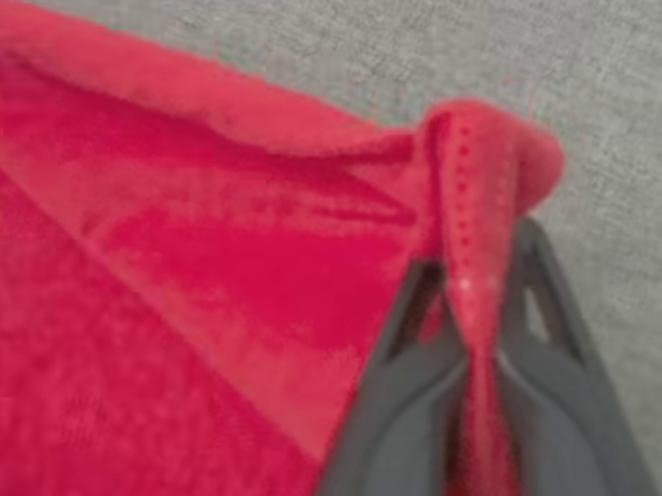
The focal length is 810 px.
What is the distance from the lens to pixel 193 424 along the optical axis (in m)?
0.157

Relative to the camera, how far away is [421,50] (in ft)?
0.587

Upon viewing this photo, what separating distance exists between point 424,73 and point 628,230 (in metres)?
0.057

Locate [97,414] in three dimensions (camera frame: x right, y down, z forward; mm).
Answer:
(-42, 30, 160)

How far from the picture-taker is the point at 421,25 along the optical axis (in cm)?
18.1

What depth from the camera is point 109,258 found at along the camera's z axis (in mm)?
170

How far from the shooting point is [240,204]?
0.162m

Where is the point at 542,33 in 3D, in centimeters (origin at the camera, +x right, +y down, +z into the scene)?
(4.8, -4.9, 17.7)

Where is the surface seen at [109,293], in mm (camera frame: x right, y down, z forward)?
(-43, 8, 168)

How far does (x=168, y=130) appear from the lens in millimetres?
169

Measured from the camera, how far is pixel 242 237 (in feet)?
0.530

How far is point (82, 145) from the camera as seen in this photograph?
0.174 m

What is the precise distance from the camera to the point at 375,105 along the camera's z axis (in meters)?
0.175

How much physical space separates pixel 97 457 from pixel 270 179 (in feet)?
0.195
